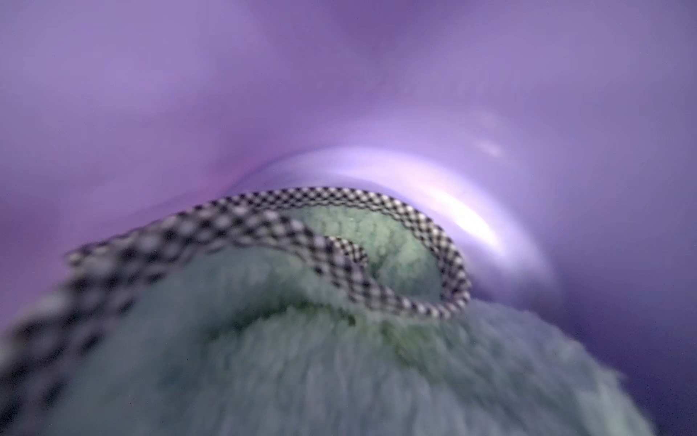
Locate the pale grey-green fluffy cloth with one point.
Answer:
[340,358]

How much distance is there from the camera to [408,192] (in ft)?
0.325
